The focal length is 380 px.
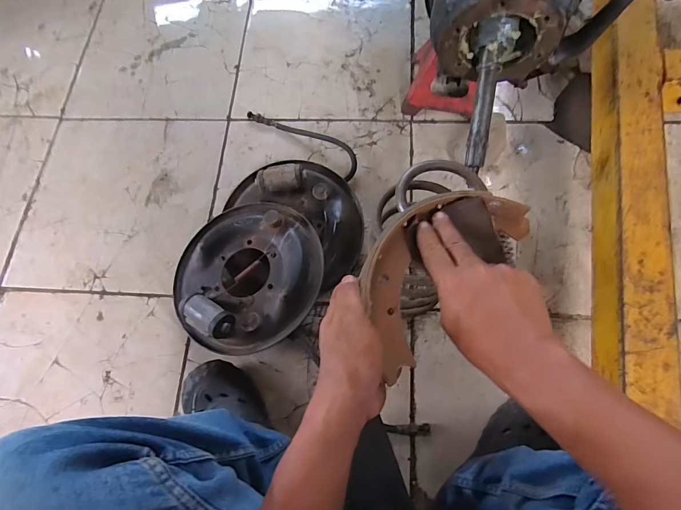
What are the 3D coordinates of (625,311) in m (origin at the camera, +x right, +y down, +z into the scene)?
(0.382, 0.076, 0.503)

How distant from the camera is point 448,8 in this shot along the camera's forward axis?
17.80 inches

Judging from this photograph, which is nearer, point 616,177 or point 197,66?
point 616,177

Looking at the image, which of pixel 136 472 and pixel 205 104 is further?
pixel 205 104

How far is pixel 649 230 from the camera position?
527 millimetres

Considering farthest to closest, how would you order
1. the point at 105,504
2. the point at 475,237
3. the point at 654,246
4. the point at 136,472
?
the point at 654,246
the point at 475,237
the point at 136,472
the point at 105,504

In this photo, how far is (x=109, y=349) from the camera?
0.70 meters

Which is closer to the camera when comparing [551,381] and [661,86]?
[551,381]

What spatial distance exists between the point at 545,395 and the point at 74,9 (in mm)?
1316

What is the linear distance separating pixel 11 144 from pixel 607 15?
45.14 inches

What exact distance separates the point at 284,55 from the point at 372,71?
21.3cm

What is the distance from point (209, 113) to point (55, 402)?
643 millimetres

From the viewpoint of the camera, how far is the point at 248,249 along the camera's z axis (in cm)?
69.8

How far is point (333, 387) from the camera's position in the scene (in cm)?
28.6

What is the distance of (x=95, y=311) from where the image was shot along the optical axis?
0.73 metres

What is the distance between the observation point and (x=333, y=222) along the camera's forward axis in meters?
0.70

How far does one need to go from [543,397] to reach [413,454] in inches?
16.43

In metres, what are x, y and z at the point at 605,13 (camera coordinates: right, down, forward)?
(0.318, -0.290, 0.451)

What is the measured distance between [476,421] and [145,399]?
570 mm

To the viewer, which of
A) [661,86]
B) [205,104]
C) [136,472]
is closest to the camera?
[136,472]

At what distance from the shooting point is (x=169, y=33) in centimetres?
91.4

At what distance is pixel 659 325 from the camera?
49.1 cm

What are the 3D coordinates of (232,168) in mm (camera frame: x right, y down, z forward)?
(-231, -186, 801)
